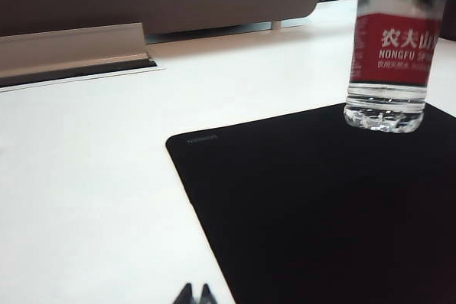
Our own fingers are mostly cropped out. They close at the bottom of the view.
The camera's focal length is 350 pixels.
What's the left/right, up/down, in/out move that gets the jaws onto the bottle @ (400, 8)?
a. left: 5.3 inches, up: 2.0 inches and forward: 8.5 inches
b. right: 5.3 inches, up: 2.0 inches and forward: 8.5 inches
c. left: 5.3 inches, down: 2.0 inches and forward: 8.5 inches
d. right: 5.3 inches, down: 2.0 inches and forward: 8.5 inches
b.
